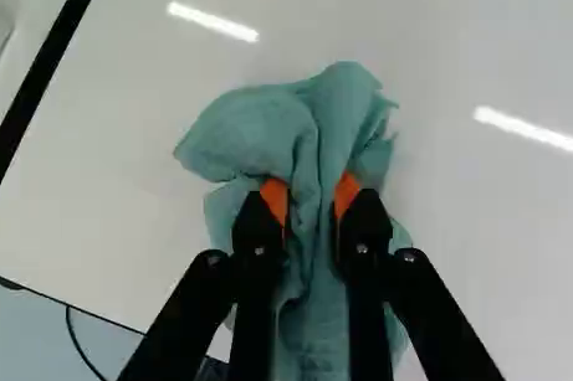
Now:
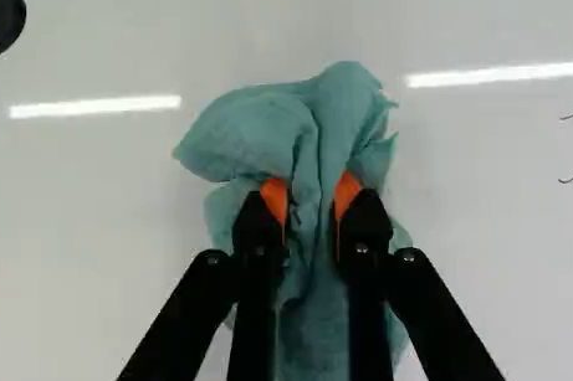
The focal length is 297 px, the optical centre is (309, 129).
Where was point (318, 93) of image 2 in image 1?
moved
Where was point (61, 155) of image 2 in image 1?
[386, 16]
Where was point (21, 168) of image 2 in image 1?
[346, 12]
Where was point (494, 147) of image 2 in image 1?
out of view
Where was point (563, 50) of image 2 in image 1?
out of view
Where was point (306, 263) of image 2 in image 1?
moved
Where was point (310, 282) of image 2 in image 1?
moved
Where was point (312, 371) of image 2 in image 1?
moved
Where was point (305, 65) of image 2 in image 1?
out of view
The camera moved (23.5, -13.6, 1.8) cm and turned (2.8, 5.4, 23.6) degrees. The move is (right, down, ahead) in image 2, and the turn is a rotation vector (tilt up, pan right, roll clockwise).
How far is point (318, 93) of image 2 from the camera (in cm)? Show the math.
Same point in image 1: it moved, so can't triangulate
Estimated depth ≈ 16.8 cm
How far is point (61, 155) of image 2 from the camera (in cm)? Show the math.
Same point in image 1: (386, 16)
Lens distortion: small
Without the rotation = (386, 16) rotated by (-2.8, -5.4, -23.6) degrees = (310, 18)
Shift in x = 310 - 61 = 249 px
Pixels from centre = 310 - 309 = 1 px
Depth = (focal length * move right - pixels from centre * move ahead) / shift = (297 * 23.5 - 1 * 1.8) / 249 = (6979.5 - 1.8) / 249 = 6977.7 / 249 = 28.0 cm
